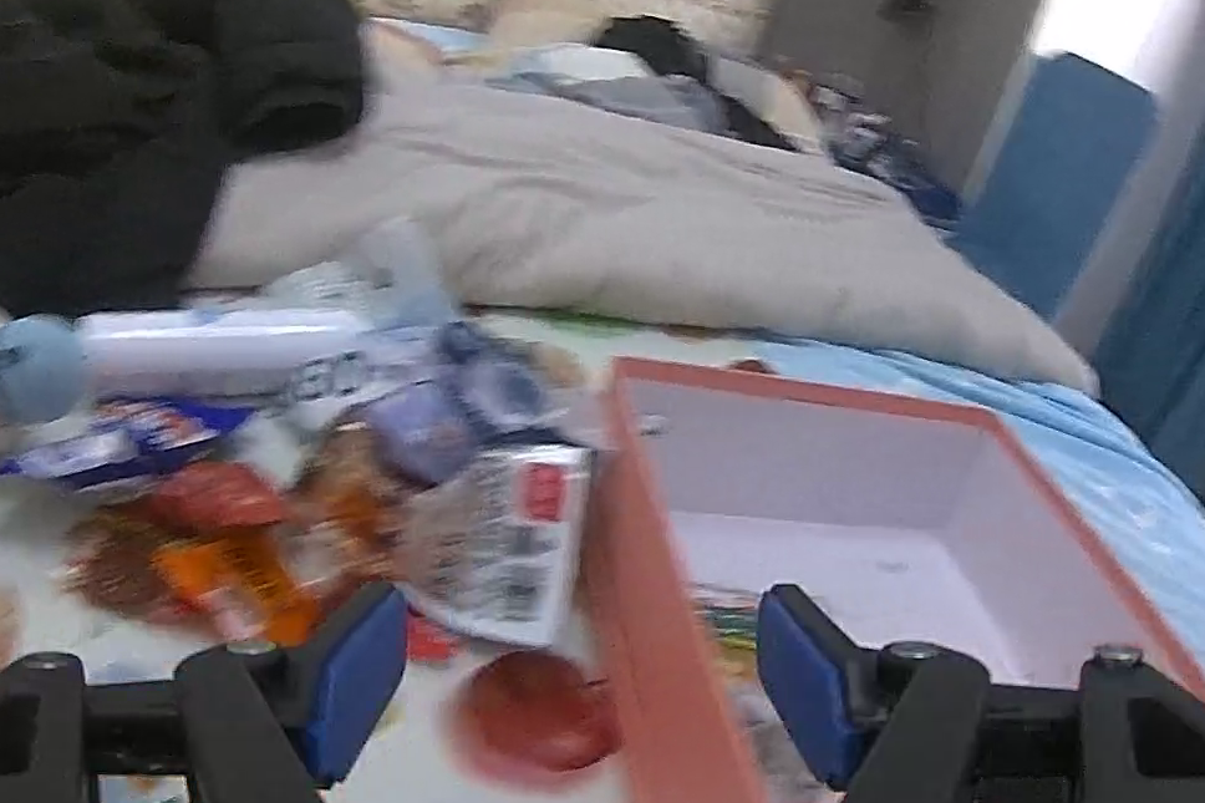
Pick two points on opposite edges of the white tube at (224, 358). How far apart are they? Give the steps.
Real span ≈ 5.9 cm
Edges: (224, 310), (224, 396)
Span in pixels = 396 - 310 = 86 px
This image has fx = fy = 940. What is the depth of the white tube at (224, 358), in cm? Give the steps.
Distance = focal length × real span / span in pixels = 940 × 5.9 / 86 = 64.5 cm
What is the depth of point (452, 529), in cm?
50.6
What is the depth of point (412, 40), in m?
1.35
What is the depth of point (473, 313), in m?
0.83
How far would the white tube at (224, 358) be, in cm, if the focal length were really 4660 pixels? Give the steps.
Distance = focal length × real span / span in pixels = 4660 × 5.9 / 86 = 319.7 cm
